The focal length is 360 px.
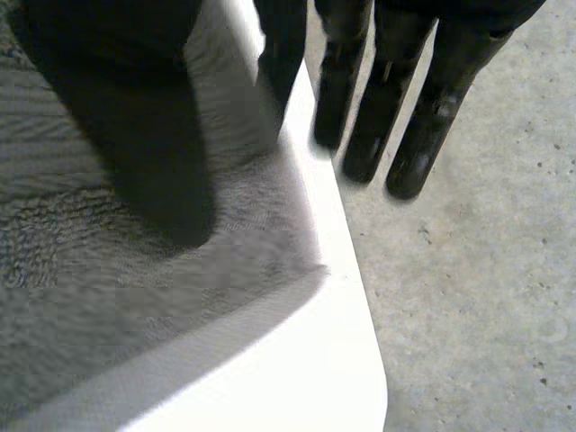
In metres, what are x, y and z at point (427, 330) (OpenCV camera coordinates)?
(0.211, 0.175, 0.523)

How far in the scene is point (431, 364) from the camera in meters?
0.527

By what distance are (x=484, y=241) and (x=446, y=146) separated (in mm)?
140

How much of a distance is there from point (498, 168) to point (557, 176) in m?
0.066

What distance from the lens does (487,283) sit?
0.485 metres

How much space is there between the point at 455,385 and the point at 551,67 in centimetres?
44.8

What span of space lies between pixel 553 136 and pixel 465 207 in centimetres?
13.1

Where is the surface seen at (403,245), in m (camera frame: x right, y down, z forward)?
(0.175, 0.047, 0.522)

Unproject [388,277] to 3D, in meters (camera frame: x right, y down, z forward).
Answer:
(0.157, 0.098, 0.536)

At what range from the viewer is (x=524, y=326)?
474 mm

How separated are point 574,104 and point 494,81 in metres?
0.093

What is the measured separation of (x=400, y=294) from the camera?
1.746 feet

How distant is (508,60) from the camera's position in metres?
0.445

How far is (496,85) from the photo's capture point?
454 millimetres

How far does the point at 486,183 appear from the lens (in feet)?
1.545

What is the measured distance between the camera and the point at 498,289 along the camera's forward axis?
1.576ft

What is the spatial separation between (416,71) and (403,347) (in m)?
0.405

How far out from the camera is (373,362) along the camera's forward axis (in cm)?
50.6
